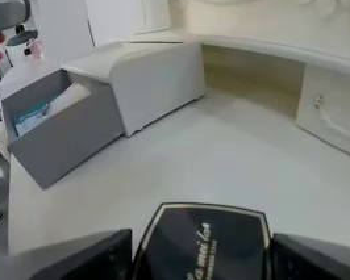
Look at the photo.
**camera-to-pixel (121, 109) minus camera-to-black compact seen at (200, 269)? Use centimeters. A rough figure will do.**
13

**Can you tell how far pixel (106, 34) is from the camera? Use centimeters. A rough figure will do.**
90

**How far away from the viewer does pixel (309, 140) sit? Use centimeters. A rough figure will do.**
18

**Is pixel (104, 245) farther from the camera than pixel (219, 96)?**
no

**Pick the farther one: pixel (283, 33) or pixel (262, 214).**
pixel (283, 33)

